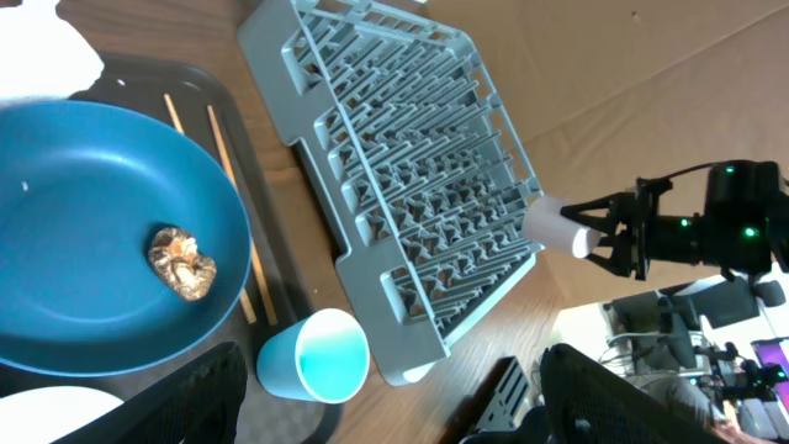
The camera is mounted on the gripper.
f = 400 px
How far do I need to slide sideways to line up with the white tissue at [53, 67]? 27 cm left
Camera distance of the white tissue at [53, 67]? about 31 cm
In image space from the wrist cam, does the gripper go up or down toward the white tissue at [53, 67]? up
